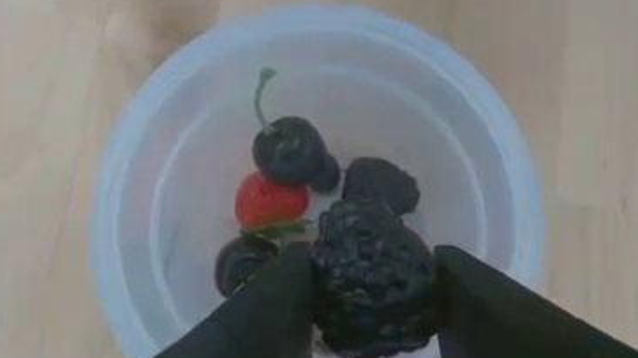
<question>If you index the photo as a matrix with rows counted from the top, does the translucent white cup sit in an earlier row than the dark bumpy berry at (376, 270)? Answer in JSON.</question>
<answer>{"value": "yes"}</answer>
<question>If the dark bumpy berry and the translucent white cup were towed in a line straight toward the camera, would the translucent white cup be in front? Answer in JSON.</question>
<answer>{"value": "no"}</answer>
<question>Were the two exactly the same model, which would appear tinier in this gripper's view, the dark bumpy berry or the translucent white cup? Answer in JSON.</question>
<answer>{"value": "the translucent white cup"}</answer>
